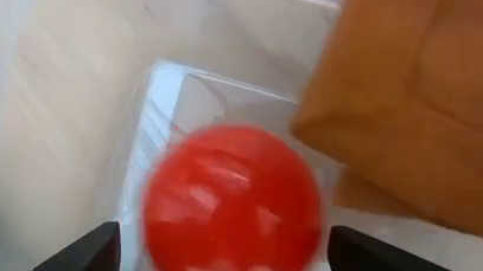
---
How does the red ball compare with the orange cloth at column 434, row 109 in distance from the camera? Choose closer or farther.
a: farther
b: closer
a
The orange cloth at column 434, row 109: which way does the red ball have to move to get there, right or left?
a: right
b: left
a
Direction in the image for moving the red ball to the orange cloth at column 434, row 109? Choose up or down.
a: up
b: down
a
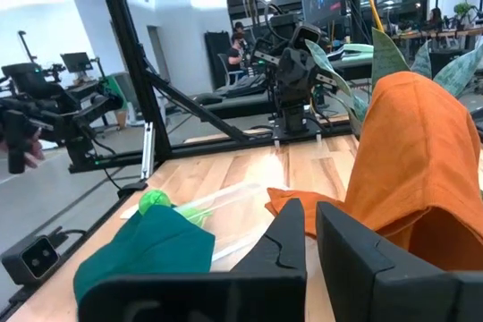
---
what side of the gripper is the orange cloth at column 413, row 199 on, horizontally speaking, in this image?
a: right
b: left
a
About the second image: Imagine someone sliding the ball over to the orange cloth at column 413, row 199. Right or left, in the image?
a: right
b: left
a
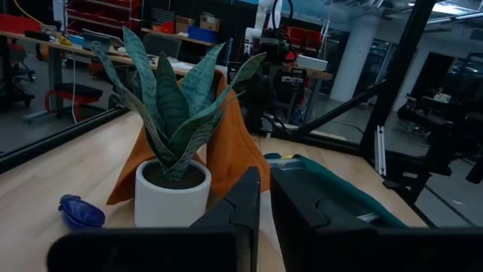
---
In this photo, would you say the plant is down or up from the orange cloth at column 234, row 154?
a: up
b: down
a
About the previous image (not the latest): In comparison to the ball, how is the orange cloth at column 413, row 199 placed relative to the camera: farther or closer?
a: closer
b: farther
a
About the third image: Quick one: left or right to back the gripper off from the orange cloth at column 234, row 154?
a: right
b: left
a
